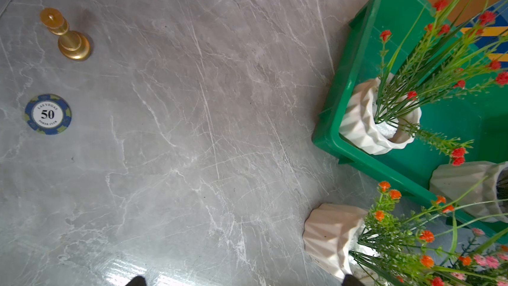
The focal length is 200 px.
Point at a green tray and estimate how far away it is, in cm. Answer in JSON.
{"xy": [464, 118], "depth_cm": 39.1}
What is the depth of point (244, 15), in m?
0.277
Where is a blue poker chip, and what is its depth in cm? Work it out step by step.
Pixel: (47, 110)
Opposite edges: (47, 94), (47, 134)
Apparent size = 134 - 94 = 40 px
True size ~ 4.0 cm
Distance = focal length * true size / apparent size = 200 * 4.0 / 40 = 20.0 cm
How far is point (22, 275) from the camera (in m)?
0.206
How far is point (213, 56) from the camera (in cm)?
26.4
